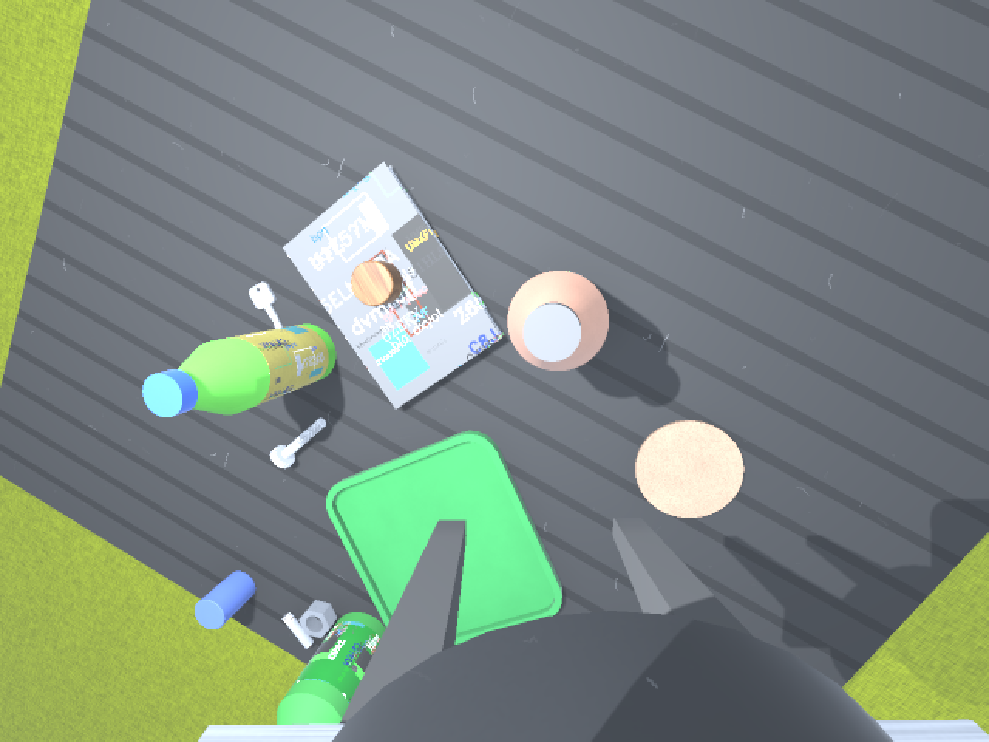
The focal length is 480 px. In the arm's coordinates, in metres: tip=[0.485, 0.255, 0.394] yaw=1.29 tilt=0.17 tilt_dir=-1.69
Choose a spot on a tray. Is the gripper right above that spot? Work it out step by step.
Tray: pixel (442, 487)
Spot straight below the gripper: (569, 346)
Offset right in the image ~ -0.124 m
Offset up in the image ~ -0.145 m
Image right, in the arm's axes = (cos(yaw), sin(yaw)) = (cos(1.29), sin(1.29)) = (0.277, 0.961)
Image up, in the arm's axes = (-sin(yaw), cos(yaw)) = (-0.961, 0.277)
Move = offset right * image right + offset up * image up = -0.124 * (0.277, 0.961) + (-0.145) * (-0.961, 0.277) = (0.105, -0.159) m
Goal = tip + move = (0.485, 0.255) + (0.105, -0.159) = (0.590, 0.096) m
Length of the move = sqrt(0.105**2 + (-0.159)**2) = 0.191 m
Lined up (within 0.02 m)? 0.191 >= 0.02, so no
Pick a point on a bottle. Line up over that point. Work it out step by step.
Bottle: pixel (557, 320)
Spot straight below the gripper: (569, 346)
Offset right in the image ~ -0.003 m
Offset up in the image ~ 0.042 m
Image right, in the arm's axes = (cos(yaw), sin(yaw)) = (cos(1.29), sin(1.29)) = (0.277, 0.961)
Image up, in the arm's axes = (-sin(yaw), cos(yaw)) = (-0.961, 0.277)
Move = offset right * image right + offset up * image up = -0.003 * (0.277, 0.961) + 0.042 * (-0.961, 0.277) = (-0.041, 0.009) m
Goal = tip + move = (0.485, 0.255) + (-0.041, 0.009) = (0.444, 0.264) m
Length of the move = sqrt((-0.041)**2 + 0.009**2) = 0.042 m
Lined up before the move (within 0.02 m)? 0.042 >= 0.02, so no
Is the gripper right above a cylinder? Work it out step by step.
Cylinder: pixel (376, 283)
Spot straight below the gripper: (569, 346)
Offset right in the image ~ -0.165 m
Offset up in the image ~ 0.059 m
Image right, in the arm's axes = (cos(yaw), sin(yaw)) = (cos(1.29), sin(1.29)) = (0.277, 0.961)
Image up, in the arm's axes = (-sin(yaw), cos(yaw)) = (-0.961, 0.277)
Move = offset right * image right + offset up * image up = -0.165 * (0.277, 0.961) + 0.059 * (-0.961, 0.277) = (-0.102, -0.142) m
Goal = tip + move = (0.485, 0.255) + (-0.102, -0.142) = (0.383, 0.113) m
Length of the move = sqrt((-0.102)**2 + (-0.142)**2) = 0.175 m
Lined up (within 0.02 m)? 0.175 >= 0.02, so no
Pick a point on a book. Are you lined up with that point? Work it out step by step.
Book: pixel (428, 297)
Spot straight below the gripper: (569, 346)
Offset right in the image ~ -0.126 m
Offset up in the image ~ 0.046 m
Image right, in the arm's axes = (cos(yaw), sin(yaw)) = (cos(1.29), sin(1.29)) = (0.277, 0.961)
Image up, in the arm's axes = (-sin(yaw), cos(yaw)) = (-0.961, 0.277)
Move = offset right * image right + offset up * image up = -0.126 * (0.277, 0.961) + 0.046 * (-0.961, 0.277) = (-0.079, -0.108) m
Goal = tip + move = (0.485, 0.255) + (-0.079, -0.108) = (0.406, 0.147) m
Length of the move = sqrt((-0.079)**2 + (-0.108)**2) = 0.134 m
Lined up (within 0.02 m)? 0.134 >= 0.02, so no
